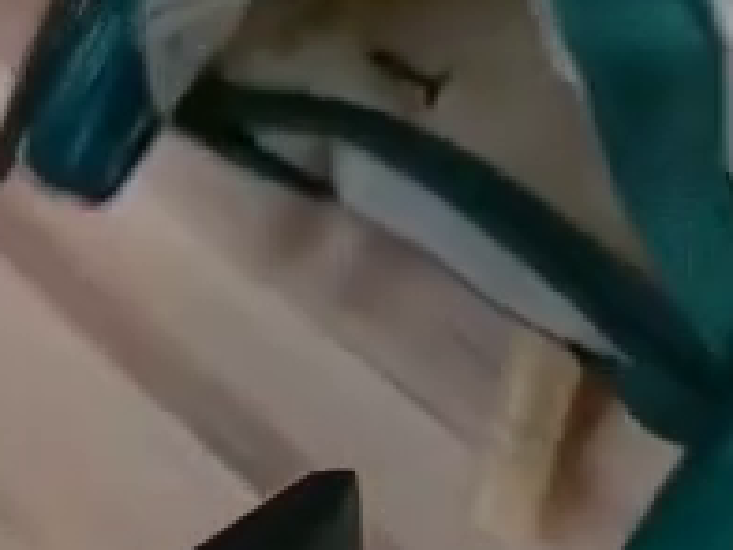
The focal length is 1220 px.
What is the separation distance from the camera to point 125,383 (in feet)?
1.14

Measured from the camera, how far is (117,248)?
35.9 cm

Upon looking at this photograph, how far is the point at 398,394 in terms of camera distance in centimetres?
30.9

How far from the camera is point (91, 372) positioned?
0.35 m

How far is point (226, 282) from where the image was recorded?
0.34 meters

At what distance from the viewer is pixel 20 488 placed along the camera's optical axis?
0.36 m

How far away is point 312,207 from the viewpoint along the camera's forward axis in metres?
0.33

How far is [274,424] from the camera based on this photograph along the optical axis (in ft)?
1.06

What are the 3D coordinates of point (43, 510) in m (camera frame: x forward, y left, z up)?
(0.353, 0.090, -0.067)

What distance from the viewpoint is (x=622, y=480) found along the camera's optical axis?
0.28 metres
